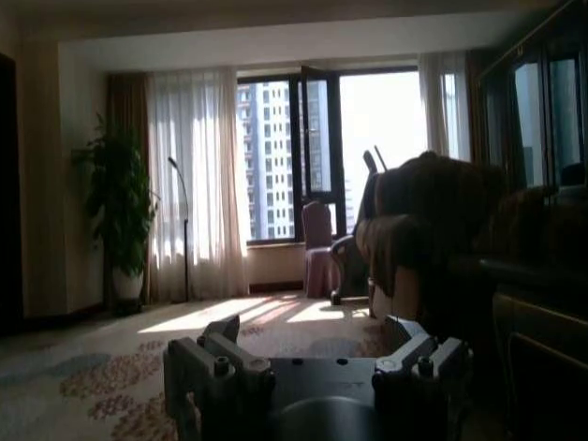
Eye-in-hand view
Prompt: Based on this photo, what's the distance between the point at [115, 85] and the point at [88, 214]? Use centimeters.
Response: Around 146.9 centimeters, point to point.

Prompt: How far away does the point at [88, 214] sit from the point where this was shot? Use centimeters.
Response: Close to 332.5 centimeters.

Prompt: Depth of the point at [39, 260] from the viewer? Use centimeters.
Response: About 316.7 centimeters.

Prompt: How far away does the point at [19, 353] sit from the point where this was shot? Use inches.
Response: 97.5 inches from the camera.

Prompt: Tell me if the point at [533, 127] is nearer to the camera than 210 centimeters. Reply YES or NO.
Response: NO

